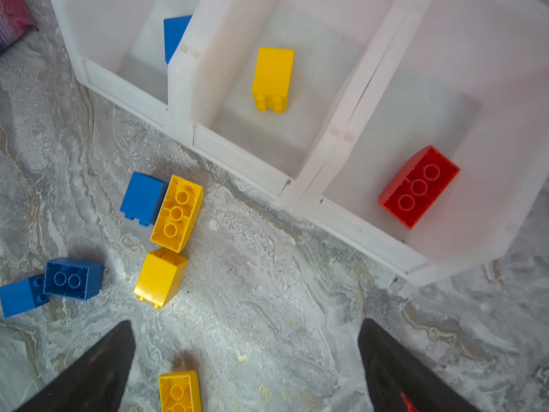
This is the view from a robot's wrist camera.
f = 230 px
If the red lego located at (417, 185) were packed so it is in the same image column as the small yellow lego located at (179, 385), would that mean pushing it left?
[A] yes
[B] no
[A] yes
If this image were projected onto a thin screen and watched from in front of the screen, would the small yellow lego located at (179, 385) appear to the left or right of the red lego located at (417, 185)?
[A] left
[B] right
[A] left
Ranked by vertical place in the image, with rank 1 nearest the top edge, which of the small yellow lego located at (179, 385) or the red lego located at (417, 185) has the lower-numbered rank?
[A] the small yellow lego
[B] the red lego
[B] the red lego
